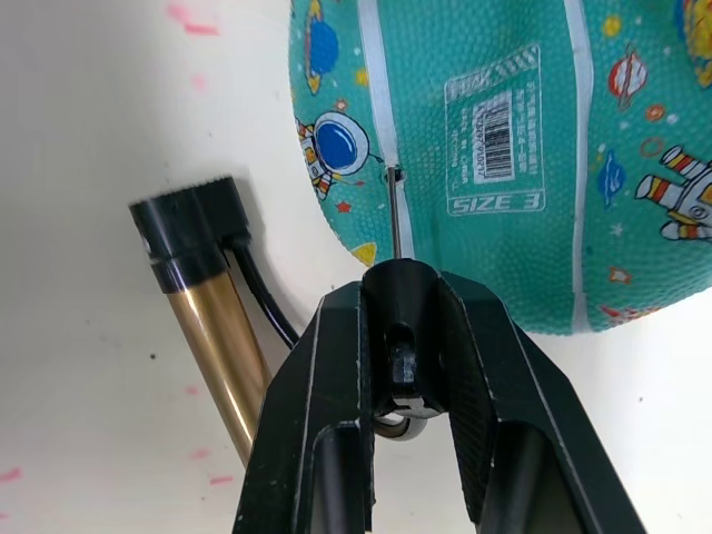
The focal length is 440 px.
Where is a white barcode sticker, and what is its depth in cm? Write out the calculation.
Pixel: (493, 102)
Edge pixels: (491, 64), (496, 212)
Size in pixels = √((496 - 491)² + (212 - 64)²) = 148 px
True size ≈ 4.5 cm
Depth = focal length · true size / size in pixels = 440 · 4.5 / 148 = 13.4 cm
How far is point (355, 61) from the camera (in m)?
0.143
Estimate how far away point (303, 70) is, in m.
0.151
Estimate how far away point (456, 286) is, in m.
0.086
